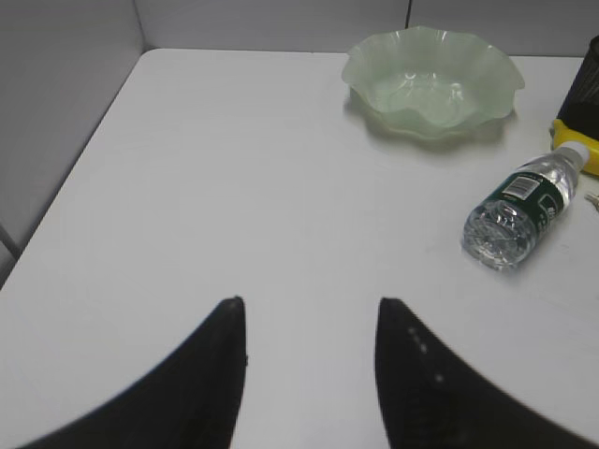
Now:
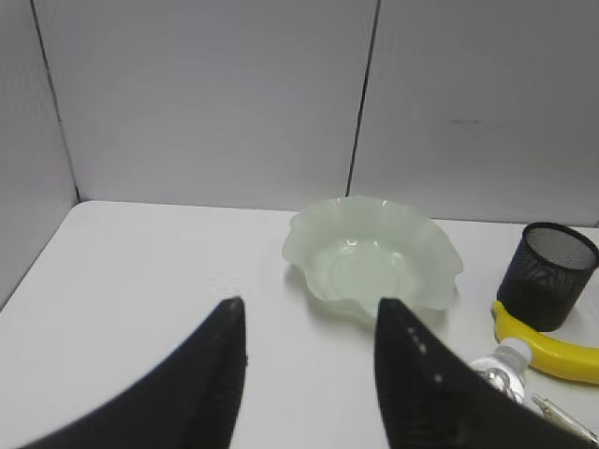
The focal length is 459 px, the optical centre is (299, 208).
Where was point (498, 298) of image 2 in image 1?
[558, 117]
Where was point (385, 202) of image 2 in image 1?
[445, 34]
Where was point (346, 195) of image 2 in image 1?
[405, 28]
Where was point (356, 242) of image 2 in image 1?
[414, 76]
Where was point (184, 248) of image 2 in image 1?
[248, 85]
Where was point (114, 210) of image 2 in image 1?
[179, 56]
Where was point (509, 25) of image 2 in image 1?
out of view
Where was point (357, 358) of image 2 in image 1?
[415, 167]
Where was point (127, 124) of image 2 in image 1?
out of view
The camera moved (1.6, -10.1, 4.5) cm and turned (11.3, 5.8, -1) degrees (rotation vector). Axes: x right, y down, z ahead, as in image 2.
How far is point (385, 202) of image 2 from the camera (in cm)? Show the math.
In image 1: (445, 34)
Lens distortion: small
Without the rotation = (445, 34) rotated by (-11.3, -5.8, 1) degrees = (391, 137)
Parallax in y = 137 − 202 = -65 px
Pixels from centre = 137 − 208 = -71 px
Depth = (focal length × move down − pixels from centre × move ahead) / parallax = (459 × (-10.1) − (-71) × 4.5) / (-65) = (-4635.9 − (-319.5)) / (-65) = -4316.4 / (-65) = 66.4 cm
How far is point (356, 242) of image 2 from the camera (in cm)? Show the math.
In image 1: (414, 76)
Lens distortion: small
Without the rotation = (414, 76) rotated by (-11.3, -5.8, 1) degrees = (364, 173)
Parallax in y = 173 − 242 = -69 px
Pixels from centre = 173 − 208 = -35 px
Depth = (focal length × move down − pixels from centre × move ahead) / parallax = (459 × (-10.1) − (-35) × 4.5) / (-69) = (-4635.9 − (-157.5)) / (-69) = -4478.4 / (-69) = 64.9 cm
